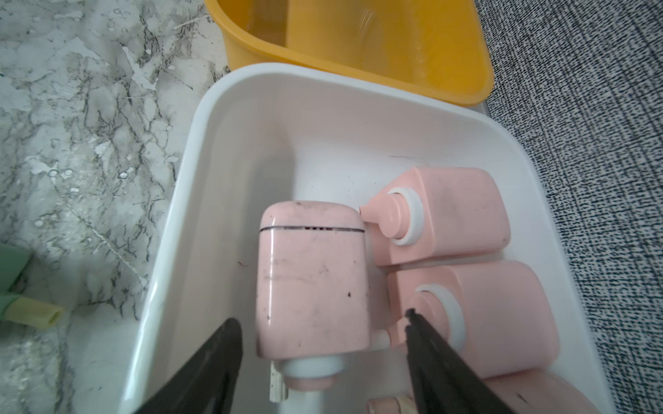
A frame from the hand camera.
1. What distance is the white tray @ column 328, row 157 from the camera at, in cm? Roughly is fine.
about 19 cm
2. If the end effector should aim straight at the white tray @ column 328, row 157, what in-plane move is needed, in cm? Roughly is fine.
right 0 cm / up 3 cm
